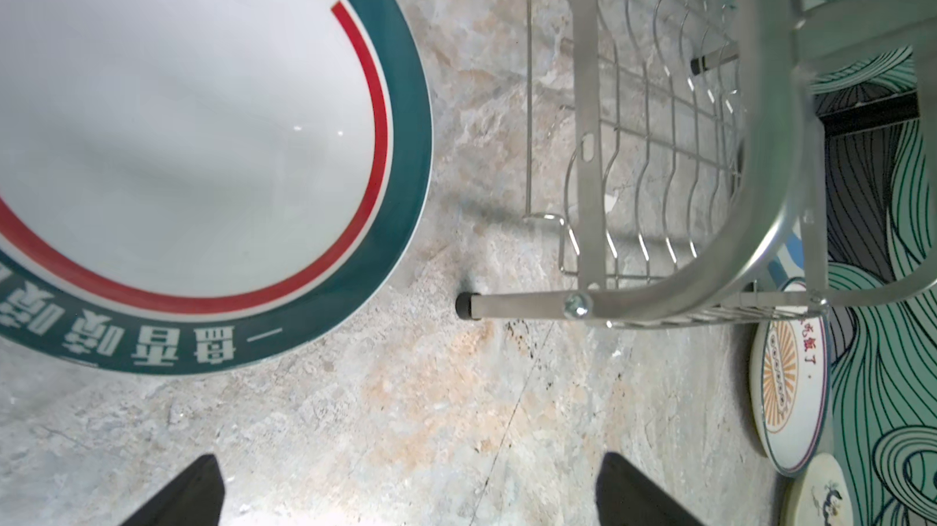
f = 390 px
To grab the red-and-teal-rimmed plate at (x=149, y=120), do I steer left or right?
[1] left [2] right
[1]
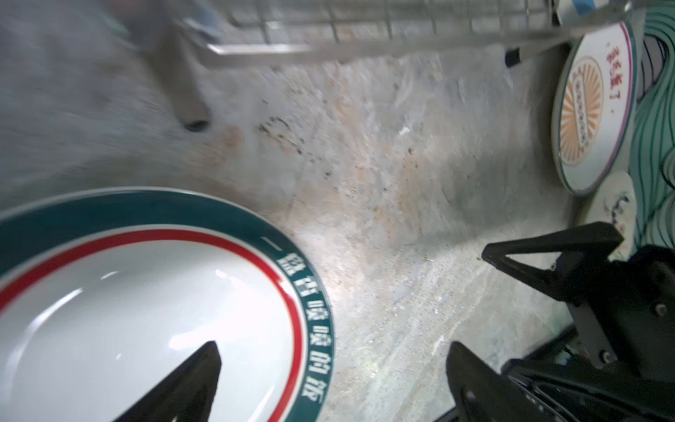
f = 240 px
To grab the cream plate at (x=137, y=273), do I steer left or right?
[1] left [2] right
[1]
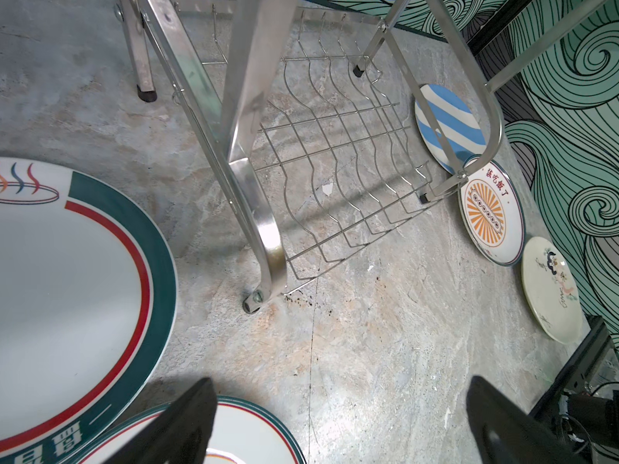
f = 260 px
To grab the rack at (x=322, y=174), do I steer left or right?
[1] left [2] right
[1]
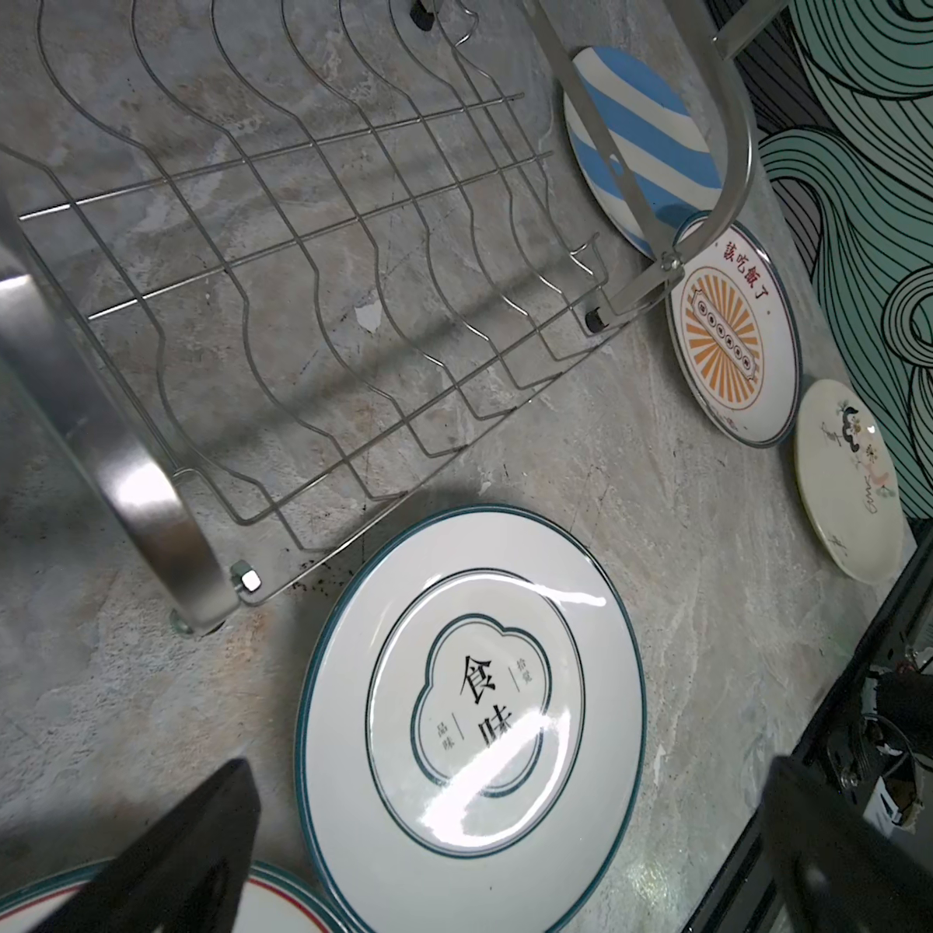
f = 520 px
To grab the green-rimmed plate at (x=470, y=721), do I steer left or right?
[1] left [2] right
[1]
